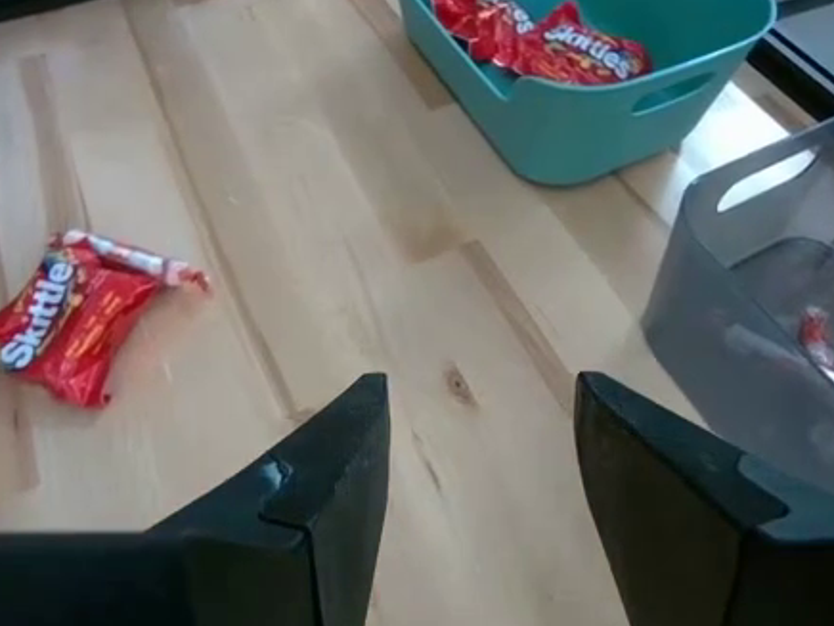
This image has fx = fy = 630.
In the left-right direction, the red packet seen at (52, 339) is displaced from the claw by 17.6 centimeters to the left.
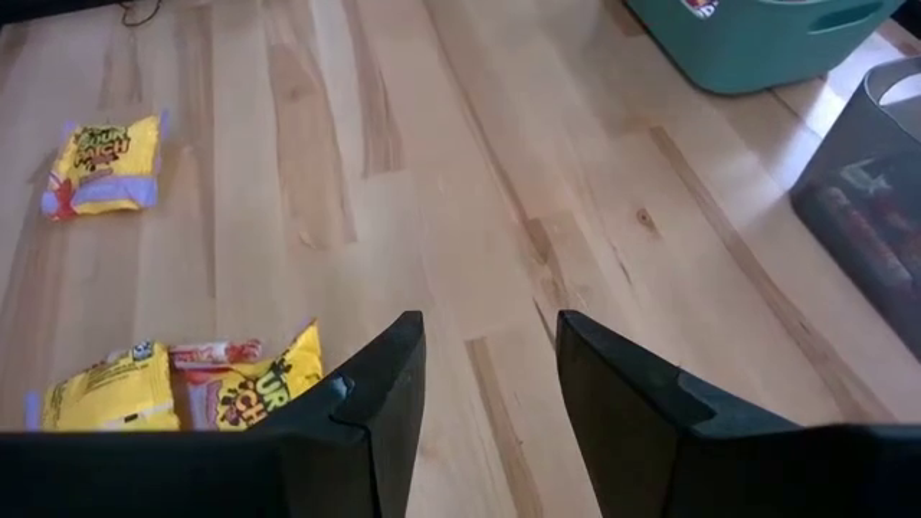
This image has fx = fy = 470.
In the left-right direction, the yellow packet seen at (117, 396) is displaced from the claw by 17.4 centimeters to the left.
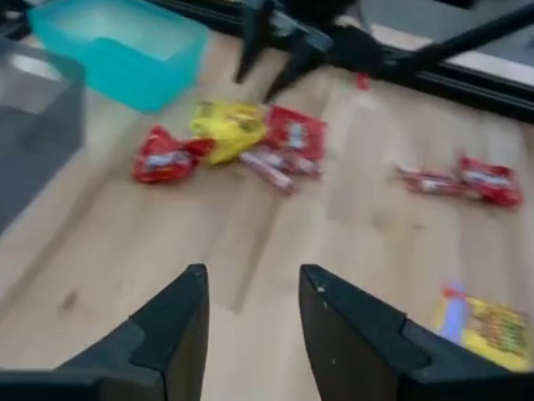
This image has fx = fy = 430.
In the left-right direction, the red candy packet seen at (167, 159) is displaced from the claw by 6.0 centimeters to the left.
